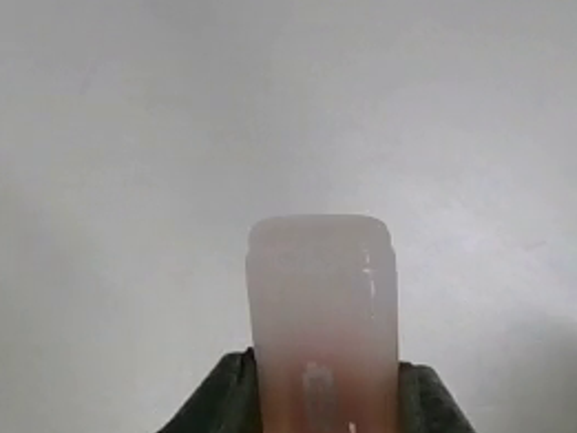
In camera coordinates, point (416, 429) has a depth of 10.7cm.
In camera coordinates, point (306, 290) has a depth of 13.7cm.
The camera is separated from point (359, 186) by 31.7cm.
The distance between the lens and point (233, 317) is 30.8cm.
